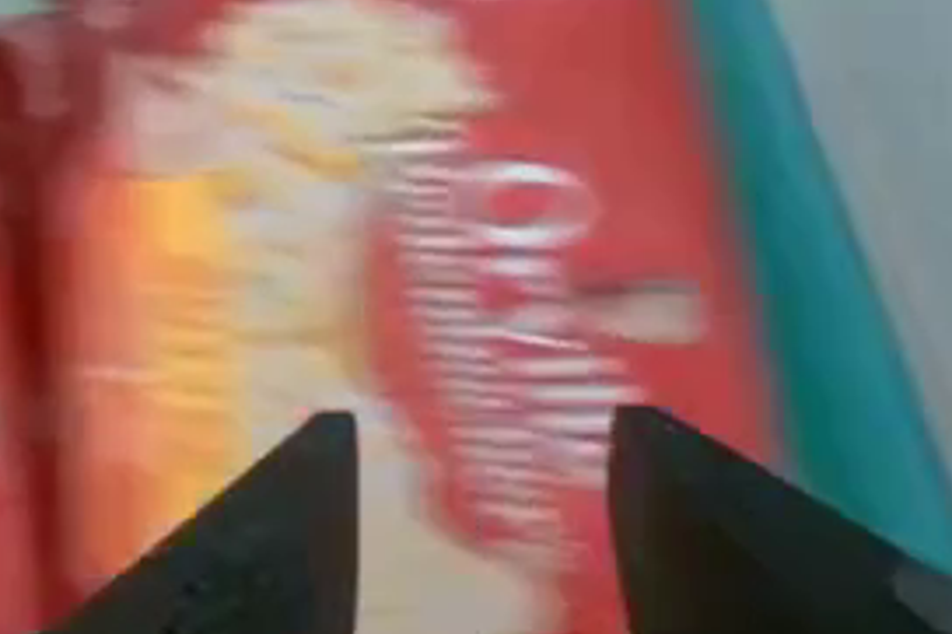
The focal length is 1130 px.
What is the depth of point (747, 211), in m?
0.172
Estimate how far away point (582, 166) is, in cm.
17.3
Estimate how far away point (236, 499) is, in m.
0.082
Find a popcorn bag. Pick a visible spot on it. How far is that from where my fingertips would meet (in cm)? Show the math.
Where the fingertips would meet: pixel (480, 449), depth: about 10.9 cm
Popcorn bag: pixel (390, 218), depth: about 17.1 cm
Forward = object depth - fingertip depth = 17.1 - 10.9 = 6.2 cm
Right of the fingertips: about -0.8 cm
Down from the fingertips: about -2.4 cm
Straight-line distance = sqrt(forward^2 + right^2 + down^2) = sqrt(6.2^2 + (-0.8)^2 + (-2.4)^2) = 6.7 cm
